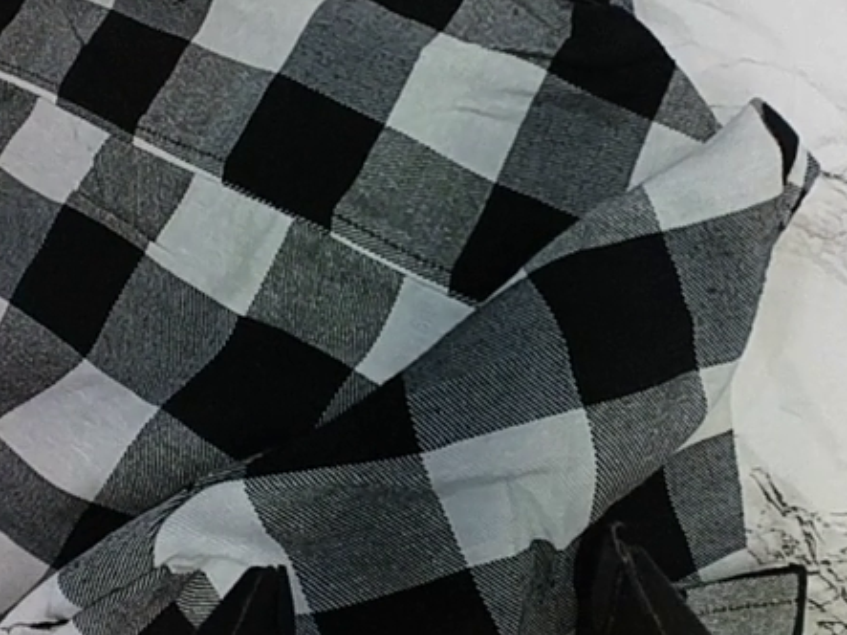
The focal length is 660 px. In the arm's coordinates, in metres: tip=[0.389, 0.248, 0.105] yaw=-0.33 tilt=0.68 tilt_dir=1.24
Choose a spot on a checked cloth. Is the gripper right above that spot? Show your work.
Checked cloth: pixel (291, 226)
Going straight down, the gripper lands at: (428, 540)
Error right in the picture ≈ -0.040 m
Error up in the picture ≈ 0.086 m
Picture right, in the arm's axes = (cos(yaw), sin(yaw)) = (cos(-0.33), sin(-0.33)) = (0.946, -0.324)
Picture up, in the arm's axes = (-sin(yaw), cos(yaw)) = (0.324, 0.946)
Move = error right × picture right + error up × picture up = -0.040 × (0.946, -0.324) + 0.086 × (0.324, 0.946) = (-0.010, 0.094) m
New position = tip + move = (0.389, 0.248) + (-0.010, 0.094) = (0.379, 0.342) m
Length of the move = √((-0.010)² + 0.094²) = 0.095 m
Lined up (within 0.02 m)? 0.095 ≥ 0.02, so no
